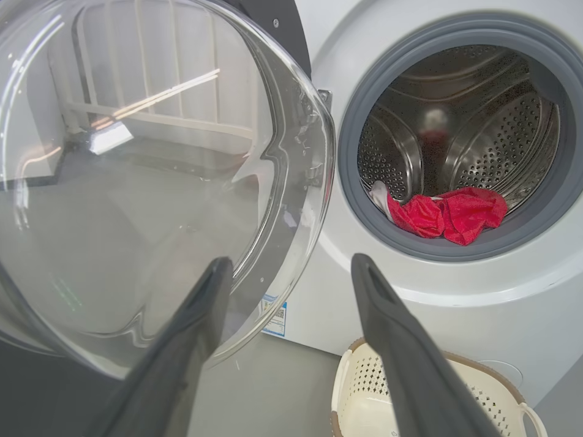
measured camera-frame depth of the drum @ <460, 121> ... 71.7 centimetres
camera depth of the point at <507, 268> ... 46.6 centimetres
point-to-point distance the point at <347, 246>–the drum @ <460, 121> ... 45.8 centimetres
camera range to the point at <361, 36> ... 40.1 centimetres
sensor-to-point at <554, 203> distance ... 40.6 centimetres
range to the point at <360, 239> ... 53.0 centimetres
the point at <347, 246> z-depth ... 54.2 centimetres
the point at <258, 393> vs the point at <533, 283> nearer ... The point at <533, 283>
